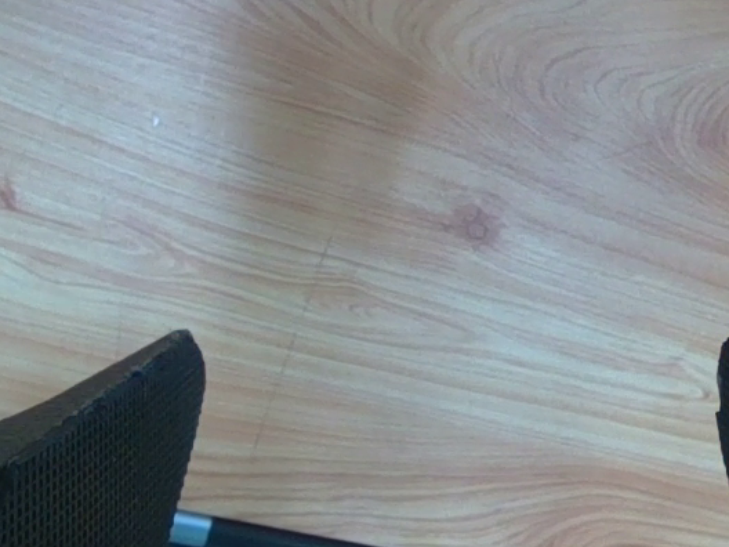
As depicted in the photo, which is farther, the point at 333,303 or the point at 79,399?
the point at 333,303

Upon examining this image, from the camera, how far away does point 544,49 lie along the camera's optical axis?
249 mm

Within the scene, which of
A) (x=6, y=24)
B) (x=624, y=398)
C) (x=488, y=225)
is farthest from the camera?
(x=624, y=398)

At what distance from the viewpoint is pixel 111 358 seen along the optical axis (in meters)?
0.277

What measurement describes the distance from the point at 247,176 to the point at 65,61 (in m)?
0.056

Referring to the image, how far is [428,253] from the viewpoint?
270mm

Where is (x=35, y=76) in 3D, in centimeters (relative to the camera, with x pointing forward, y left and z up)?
(24.8, 8.7, 5.3)

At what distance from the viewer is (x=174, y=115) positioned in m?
0.253

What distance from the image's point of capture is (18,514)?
93 millimetres

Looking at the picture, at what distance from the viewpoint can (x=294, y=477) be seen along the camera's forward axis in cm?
29.4

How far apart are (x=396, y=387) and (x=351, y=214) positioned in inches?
2.30

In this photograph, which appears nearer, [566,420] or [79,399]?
[79,399]

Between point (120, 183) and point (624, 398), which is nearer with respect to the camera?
point (120, 183)

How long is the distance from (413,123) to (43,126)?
0.331ft

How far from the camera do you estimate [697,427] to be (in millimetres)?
295

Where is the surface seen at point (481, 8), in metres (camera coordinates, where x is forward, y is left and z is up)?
(0.245, -0.033, 0.074)

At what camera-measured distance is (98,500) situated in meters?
0.112

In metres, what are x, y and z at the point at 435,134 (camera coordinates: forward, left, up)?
(0.257, -0.021, 0.040)

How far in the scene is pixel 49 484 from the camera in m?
0.100

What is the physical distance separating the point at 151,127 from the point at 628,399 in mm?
171

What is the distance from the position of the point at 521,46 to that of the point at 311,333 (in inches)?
4.16

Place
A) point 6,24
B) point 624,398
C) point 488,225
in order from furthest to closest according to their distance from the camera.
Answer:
1. point 624,398
2. point 488,225
3. point 6,24

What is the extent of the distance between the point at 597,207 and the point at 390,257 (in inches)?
2.54
